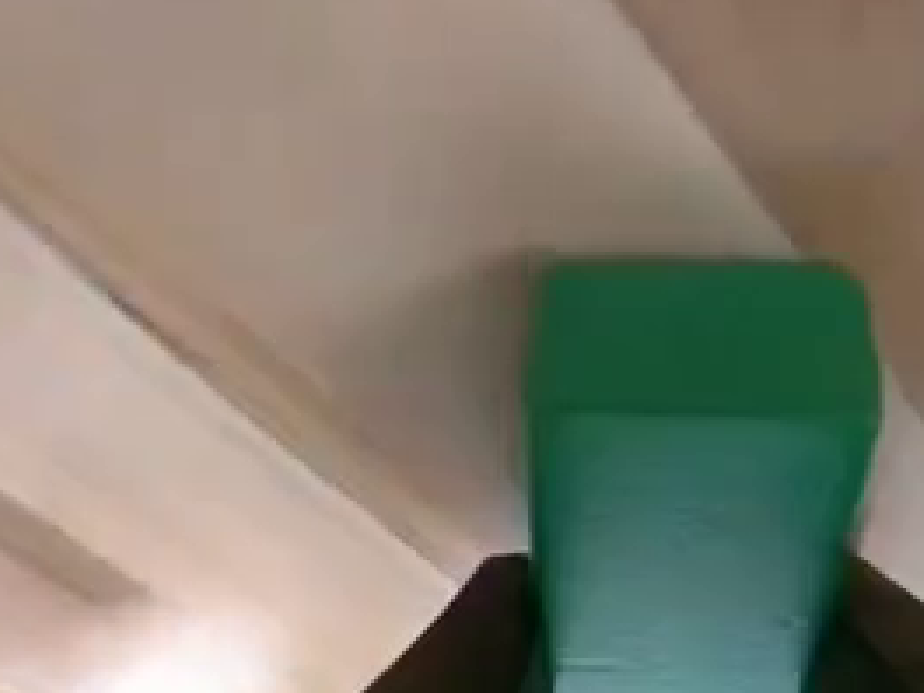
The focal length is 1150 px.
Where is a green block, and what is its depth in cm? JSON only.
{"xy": [701, 372], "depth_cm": 8.0}
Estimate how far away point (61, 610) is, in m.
0.14
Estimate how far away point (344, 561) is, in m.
0.13
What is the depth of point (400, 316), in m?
0.10
